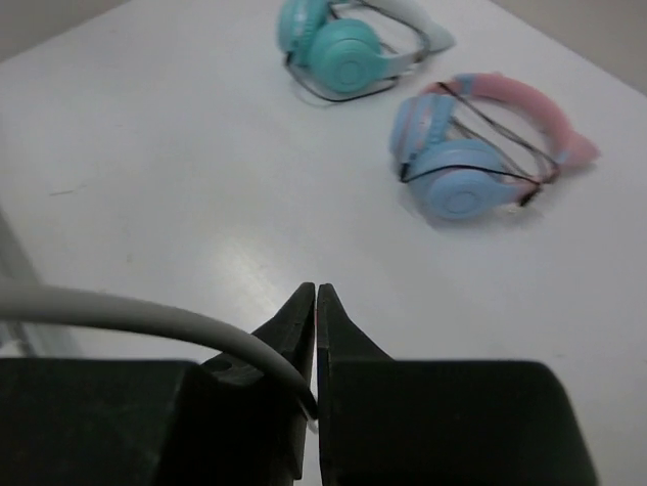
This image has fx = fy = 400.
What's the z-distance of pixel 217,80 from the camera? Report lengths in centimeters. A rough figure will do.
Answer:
53cm.
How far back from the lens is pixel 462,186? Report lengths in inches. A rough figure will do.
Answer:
15in.
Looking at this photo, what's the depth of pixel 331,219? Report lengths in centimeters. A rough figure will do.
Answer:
44cm.
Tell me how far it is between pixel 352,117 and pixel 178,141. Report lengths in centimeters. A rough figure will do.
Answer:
22cm.
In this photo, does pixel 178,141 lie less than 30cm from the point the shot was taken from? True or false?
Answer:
False.
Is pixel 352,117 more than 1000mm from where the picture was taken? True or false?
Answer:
False.
